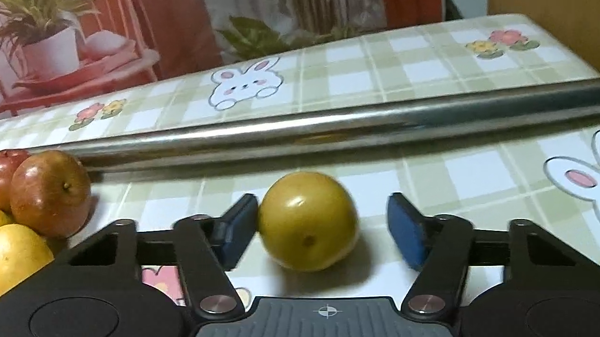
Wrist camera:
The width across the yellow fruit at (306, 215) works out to 4 cm.
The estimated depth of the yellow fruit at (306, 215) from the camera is 14 cm.
